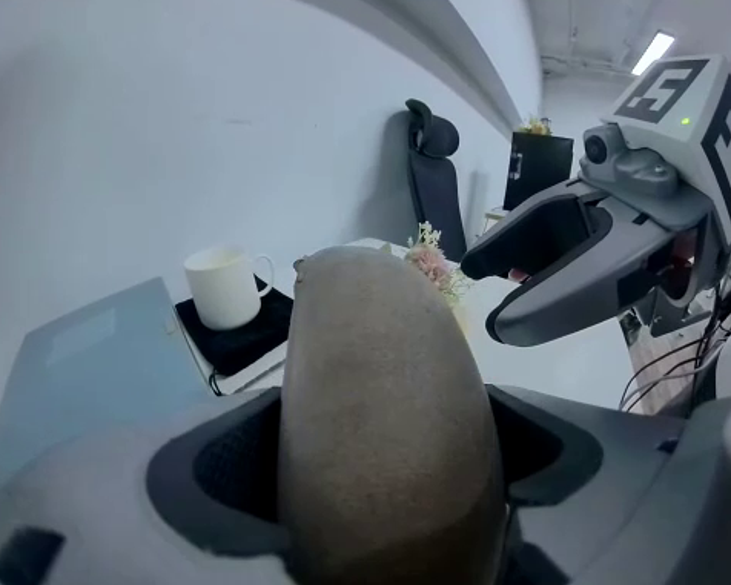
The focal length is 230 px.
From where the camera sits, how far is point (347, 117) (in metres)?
0.51

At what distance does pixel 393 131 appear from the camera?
64.7 cm

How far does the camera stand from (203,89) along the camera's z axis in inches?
10.39

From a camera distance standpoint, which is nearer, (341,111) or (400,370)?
(400,370)

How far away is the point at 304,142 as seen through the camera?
45.2 centimetres

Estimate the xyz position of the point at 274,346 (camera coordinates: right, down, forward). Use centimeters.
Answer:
(-11.1, 6.6, 27.4)

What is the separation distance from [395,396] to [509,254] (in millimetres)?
148

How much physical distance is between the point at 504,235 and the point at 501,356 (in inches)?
6.69

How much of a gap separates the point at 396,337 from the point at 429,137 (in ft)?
2.49

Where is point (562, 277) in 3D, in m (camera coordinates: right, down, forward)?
(0.084, -0.005, 0.080)

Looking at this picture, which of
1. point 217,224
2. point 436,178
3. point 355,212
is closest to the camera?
point 217,224

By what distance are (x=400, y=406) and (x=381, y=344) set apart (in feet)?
0.07

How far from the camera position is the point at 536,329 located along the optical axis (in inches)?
3.42

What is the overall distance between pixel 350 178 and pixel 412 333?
0.61m

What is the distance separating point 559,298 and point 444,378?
5.9 cm

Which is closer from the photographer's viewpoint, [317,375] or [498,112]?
[317,375]

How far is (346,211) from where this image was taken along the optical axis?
2.039ft

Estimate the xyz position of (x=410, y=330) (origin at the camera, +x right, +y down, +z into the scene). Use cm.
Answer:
(1.6, 1.4, 8.0)

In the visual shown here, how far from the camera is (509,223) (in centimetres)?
15.2

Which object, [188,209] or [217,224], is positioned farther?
[217,224]

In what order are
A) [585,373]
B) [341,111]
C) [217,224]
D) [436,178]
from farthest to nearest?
[436,178], [341,111], [217,224], [585,373]

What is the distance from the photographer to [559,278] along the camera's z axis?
0.265ft

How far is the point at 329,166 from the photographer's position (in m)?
0.53
